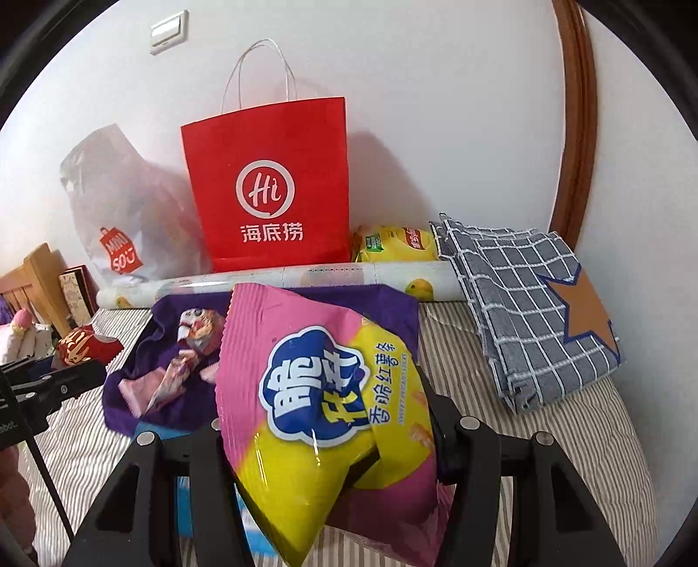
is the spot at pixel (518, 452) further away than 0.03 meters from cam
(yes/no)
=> yes
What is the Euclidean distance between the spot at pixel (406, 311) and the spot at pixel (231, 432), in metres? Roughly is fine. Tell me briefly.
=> The distance is about 0.28 meters.
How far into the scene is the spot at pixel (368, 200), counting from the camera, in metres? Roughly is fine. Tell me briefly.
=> Estimated at 0.46 meters.
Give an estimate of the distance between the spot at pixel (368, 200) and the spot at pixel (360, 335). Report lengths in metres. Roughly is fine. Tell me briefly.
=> About 0.42 meters, straight-line.
